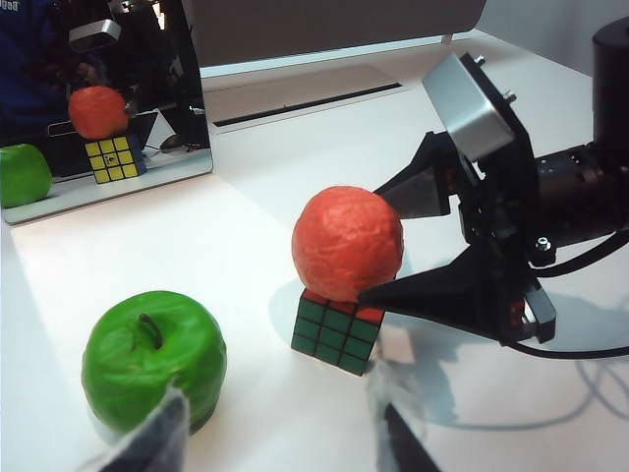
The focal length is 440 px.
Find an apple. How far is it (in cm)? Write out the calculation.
Pixel: (158, 339)
Endpoints: (153, 291), (153, 407)
Size in the image = 407 - 291 = 116 px
True size ≈ 6.8 cm
Distance = focal length · true size / size in the image = 440 · 6.8 / 116 = 25.8 cm
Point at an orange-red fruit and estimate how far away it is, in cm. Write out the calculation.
Pixel: (348, 245)
Endpoints: (347, 186), (347, 301)
Size in the image = 301 - 186 = 115 px
True size ≈ 7.2 cm
Distance = focal length · true size / size in the image = 440 · 7.2 / 115 = 27.5 cm
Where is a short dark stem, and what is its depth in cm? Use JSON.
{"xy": [144, 319], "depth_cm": 24.2}
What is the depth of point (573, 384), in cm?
35.4
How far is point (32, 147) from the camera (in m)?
0.373
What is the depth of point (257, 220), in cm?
44.3
